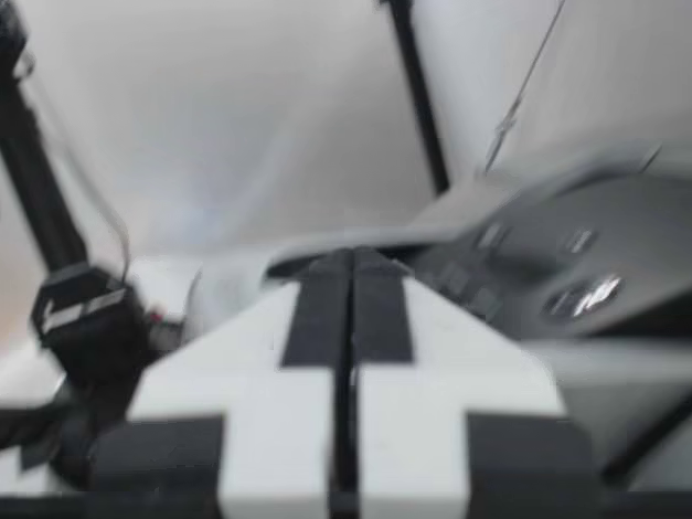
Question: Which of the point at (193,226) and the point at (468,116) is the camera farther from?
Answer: point at (193,226)

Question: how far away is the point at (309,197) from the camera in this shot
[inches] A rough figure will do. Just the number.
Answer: 36

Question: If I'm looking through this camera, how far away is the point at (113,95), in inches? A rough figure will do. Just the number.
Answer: 34

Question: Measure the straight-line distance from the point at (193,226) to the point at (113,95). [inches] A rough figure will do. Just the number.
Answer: 8

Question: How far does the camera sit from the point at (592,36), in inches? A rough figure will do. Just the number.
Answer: 20

